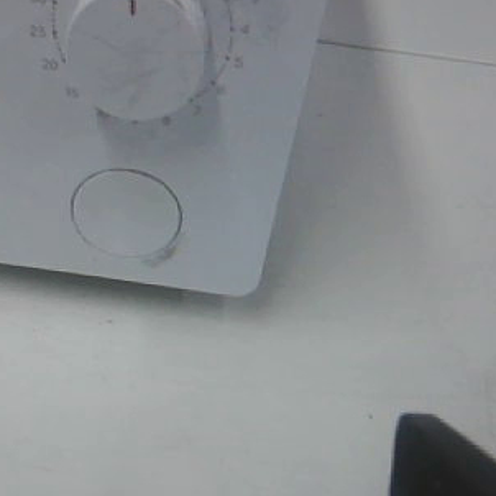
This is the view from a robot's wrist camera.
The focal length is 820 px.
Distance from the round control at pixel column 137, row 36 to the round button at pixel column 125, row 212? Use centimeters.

6.9 centimeters

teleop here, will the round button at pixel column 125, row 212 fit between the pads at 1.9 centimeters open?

no

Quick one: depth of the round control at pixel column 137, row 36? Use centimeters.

20.6 centimeters

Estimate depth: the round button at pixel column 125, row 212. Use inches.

10.3 inches

